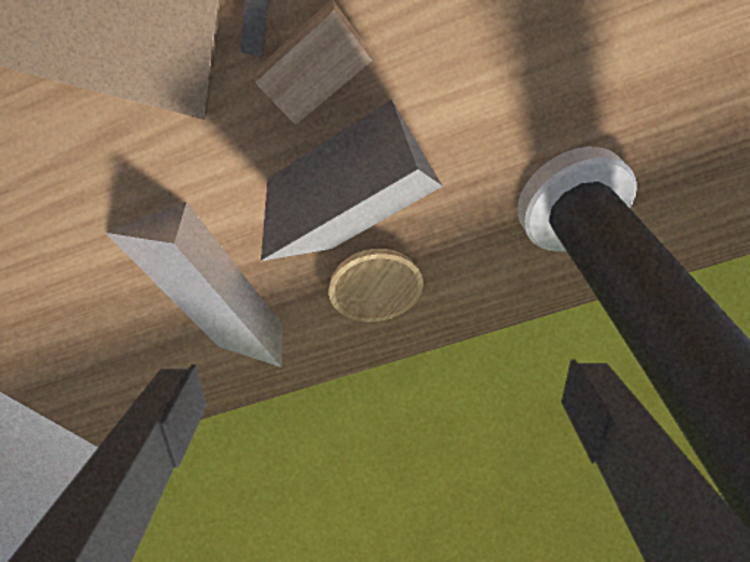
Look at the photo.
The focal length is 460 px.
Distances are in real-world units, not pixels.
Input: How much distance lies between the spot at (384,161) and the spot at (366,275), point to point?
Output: 0.16m
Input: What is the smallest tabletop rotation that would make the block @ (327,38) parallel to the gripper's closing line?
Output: 36°
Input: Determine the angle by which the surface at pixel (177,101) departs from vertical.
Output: 90°
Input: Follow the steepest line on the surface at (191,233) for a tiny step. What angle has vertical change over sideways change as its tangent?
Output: 90°
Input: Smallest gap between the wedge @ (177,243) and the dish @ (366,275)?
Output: 0.06m
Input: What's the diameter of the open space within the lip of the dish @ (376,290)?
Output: 0.07m
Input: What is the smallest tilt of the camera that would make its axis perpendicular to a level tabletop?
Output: 44°
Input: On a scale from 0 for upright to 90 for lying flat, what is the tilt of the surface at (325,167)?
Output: 0°
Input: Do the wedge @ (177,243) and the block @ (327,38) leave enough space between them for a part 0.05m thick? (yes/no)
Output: yes
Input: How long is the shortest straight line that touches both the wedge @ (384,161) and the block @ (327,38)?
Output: 0.03m
